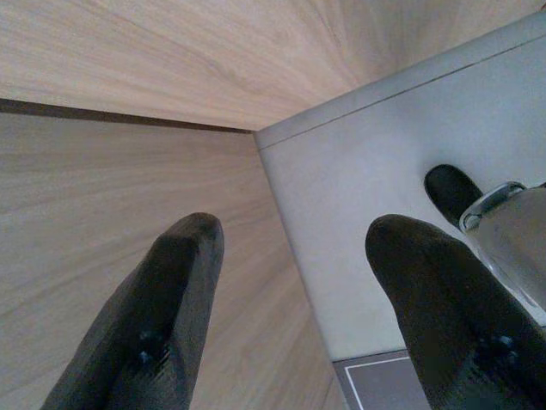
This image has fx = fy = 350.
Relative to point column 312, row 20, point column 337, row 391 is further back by 478 millimetres.
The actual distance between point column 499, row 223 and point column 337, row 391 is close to 626 millimetres.
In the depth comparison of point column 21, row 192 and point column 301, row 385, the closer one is point column 21, row 192.
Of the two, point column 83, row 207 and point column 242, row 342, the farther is point column 242, row 342.
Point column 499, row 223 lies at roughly 290 millimetres from the camera.
